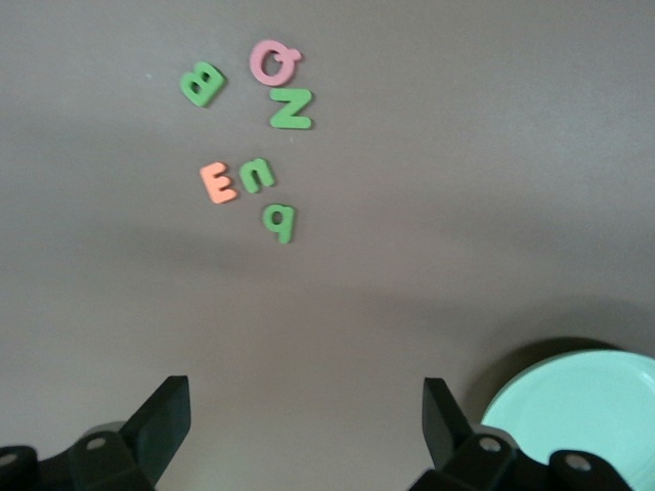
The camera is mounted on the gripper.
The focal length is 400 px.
I'd like the distance from the camera to point (603, 323).
Answer:
Around 35.1 cm
Quick check: how far is point (281, 171) from point (262, 443)?
Answer:
Around 28.0 cm
Check whether point (52, 202) lies at a greater depth than point (262, 443).
Answer:
No
In this picture, how far from the camera is point (340, 124)?
Answer:
Around 32.1 cm
Depth reading at point (160, 71)?
Answer:
Around 31.9 cm
Guess how far point (636, 230) is from the lens.
Answer:
Around 32.8 cm
